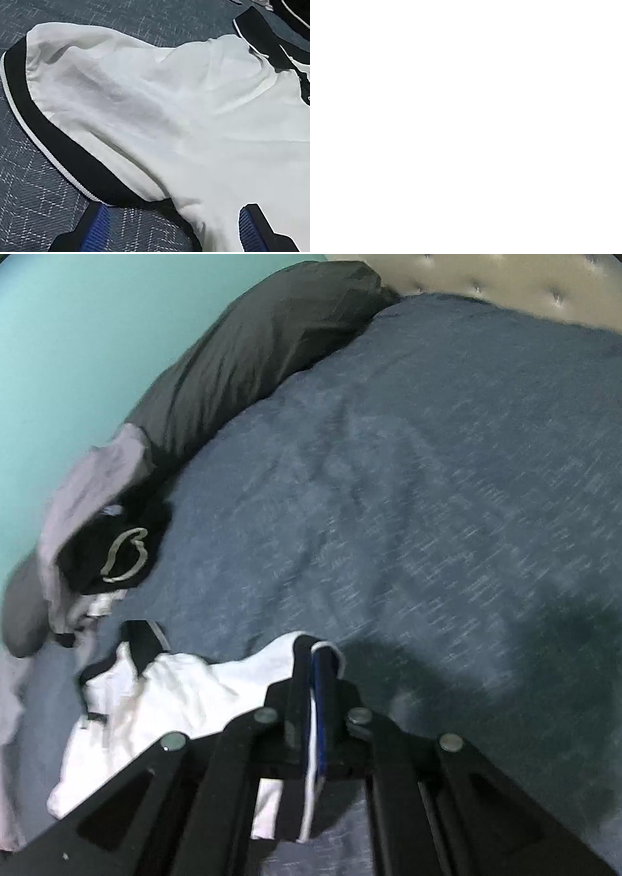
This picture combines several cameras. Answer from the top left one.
- How far does the white polo shirt at (x=196, y=112) lie from the point of view of this shot?
A. 11.0 cm B. 21.1 cm C. 40.6 cm D. 5.7 cm
- B.
- Find the distance between pixel (x=304, y=125) and the camera.
A. 27.2 cm B. 57.8 cm C. 12.8 cm
- A.
- Give the depth of pixel (x=121, y=111) relative to the camera.
A. 17.6 cm B. 30.9 cm
- A.
- Does pixel (x=175, y=111) lie beyond 9 cm of the camera?
A. No B. Yes
- B.
